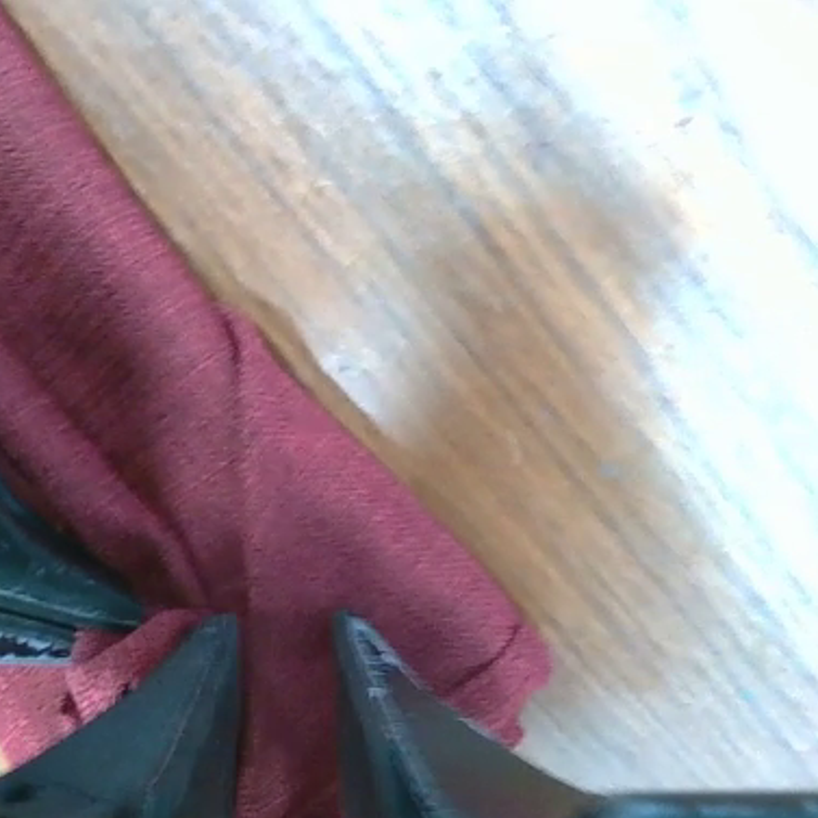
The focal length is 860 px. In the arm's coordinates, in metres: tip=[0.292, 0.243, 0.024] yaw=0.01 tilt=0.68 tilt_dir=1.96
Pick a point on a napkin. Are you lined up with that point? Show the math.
Napkin: pixel (294, 495)
Where the gripper would land if it went straight down: (280, 632)
Gap right in the picture ~ 0.001 m
Gap up in the picture ~ 0.024 m
Picture right, in the arm's axes = (cos(yaw), sin(yaw)) = (cos(0.01), sin(0.01)) = (1.000, 0.010)
Picture up, in the arm's axes = (-sin(yaw), cos(yaw)) = (-0.010, 1.000)
Move = gap right * picture right + gap up * picture up = 0.001 * (1.000, 0.010) + 0.024 * (-0.010, 1.000) = (0.001, 0.024) m
Target = tip + move = (0.292, 0.243) + (0.001, 0.024) = (0.293, 0.267) m
Length of the move = sqrt(0.001**2 + 0.024**2) = 0.024 m
Lined up (within 0.02 m)? 0.024 >= 0.02, so no
